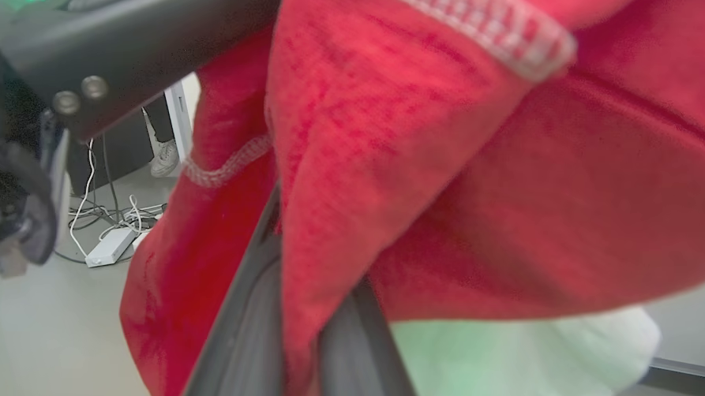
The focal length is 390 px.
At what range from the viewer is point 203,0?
0.07 m

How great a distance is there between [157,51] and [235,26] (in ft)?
0.05

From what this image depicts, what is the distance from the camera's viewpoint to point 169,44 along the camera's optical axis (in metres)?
0.07

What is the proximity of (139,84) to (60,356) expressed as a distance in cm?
106.1

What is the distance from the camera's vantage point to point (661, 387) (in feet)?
2.41

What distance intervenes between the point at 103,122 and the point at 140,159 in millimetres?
2173

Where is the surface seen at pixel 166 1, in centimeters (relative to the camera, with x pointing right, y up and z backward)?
(-3.5, 3.7, -6.7)

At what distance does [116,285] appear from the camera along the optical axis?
1.06 meters

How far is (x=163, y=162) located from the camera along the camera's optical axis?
1.90 metres

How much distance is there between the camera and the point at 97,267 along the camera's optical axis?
3.775 ft

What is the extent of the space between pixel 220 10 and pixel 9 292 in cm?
145.0

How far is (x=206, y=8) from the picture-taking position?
0.07 m

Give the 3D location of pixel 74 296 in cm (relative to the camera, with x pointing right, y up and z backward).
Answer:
(-78.7, -28.4, -102.7)

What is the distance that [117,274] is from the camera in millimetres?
1109

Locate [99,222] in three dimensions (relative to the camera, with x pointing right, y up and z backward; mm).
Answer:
(-982, -99, -1409)

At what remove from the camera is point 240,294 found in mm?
66
